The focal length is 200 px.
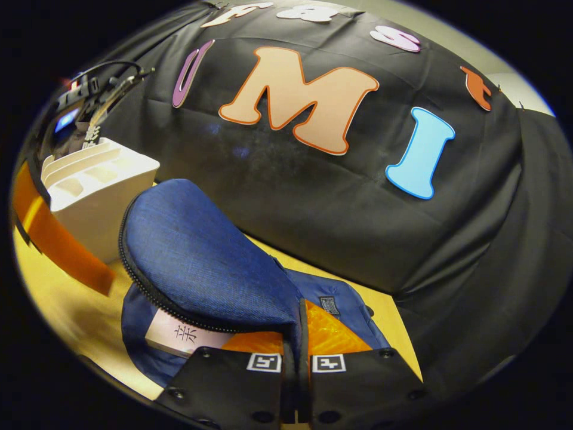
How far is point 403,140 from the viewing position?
1.318 feet

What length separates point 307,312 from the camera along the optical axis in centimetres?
11.9

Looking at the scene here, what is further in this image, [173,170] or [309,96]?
[173,170]

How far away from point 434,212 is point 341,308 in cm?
41.8

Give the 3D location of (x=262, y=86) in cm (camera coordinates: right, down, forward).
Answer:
(-7.1, -38.5, 39.2)

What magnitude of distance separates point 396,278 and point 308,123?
0.57 metres

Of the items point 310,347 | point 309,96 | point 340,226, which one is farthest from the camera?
point 340,226

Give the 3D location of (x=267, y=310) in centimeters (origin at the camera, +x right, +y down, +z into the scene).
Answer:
(-1.3, 6.5, 10.1)

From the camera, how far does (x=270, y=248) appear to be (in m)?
0.54

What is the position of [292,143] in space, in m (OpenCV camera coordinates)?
(0.014, -0.208, 0.456)

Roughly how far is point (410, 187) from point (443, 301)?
1.639 feet

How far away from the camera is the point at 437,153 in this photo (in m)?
0.39

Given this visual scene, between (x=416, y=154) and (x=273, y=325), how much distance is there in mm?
542

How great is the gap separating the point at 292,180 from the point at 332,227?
0.18 meters

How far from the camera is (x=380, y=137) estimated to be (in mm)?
413

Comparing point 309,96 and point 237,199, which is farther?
point 237,199

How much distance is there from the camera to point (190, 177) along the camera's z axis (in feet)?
1.79

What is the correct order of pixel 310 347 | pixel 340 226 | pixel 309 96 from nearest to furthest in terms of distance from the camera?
pixel 310 347
pixel 309 96
pixel 340 226

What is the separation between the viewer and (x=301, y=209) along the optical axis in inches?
19.87

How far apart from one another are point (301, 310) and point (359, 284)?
496 millimetres

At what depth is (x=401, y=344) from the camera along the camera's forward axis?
27.2 centimetres

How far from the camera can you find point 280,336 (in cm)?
9.1
